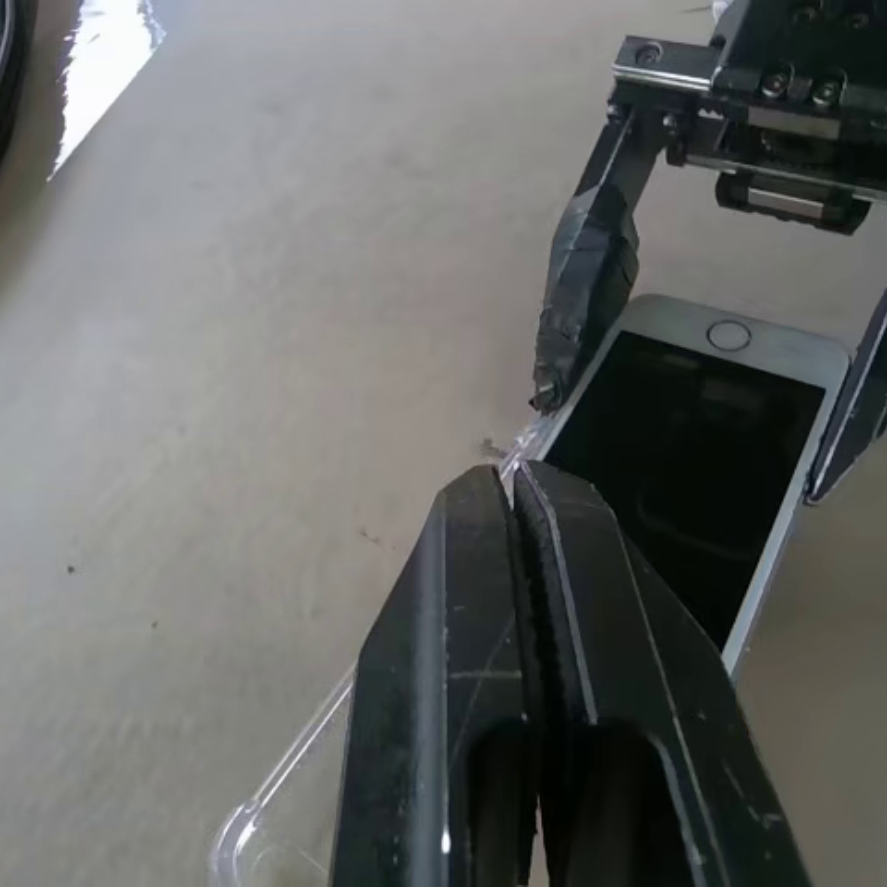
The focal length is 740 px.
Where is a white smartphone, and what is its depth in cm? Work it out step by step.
Pixel: (695, 416)
Edge pixels: (554, 423), (794, 511)
Size in pixels = √((794 - 554)² + (511 - 423)²) = 256 px
Real size ≈ 5.4 cm
Distance from the camera = focal length · real size / size in pixels = 740 · 5.4 / 256 = 15.6 cm
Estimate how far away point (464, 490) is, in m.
0.082
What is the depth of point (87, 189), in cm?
26.1
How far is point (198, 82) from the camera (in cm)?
30.1
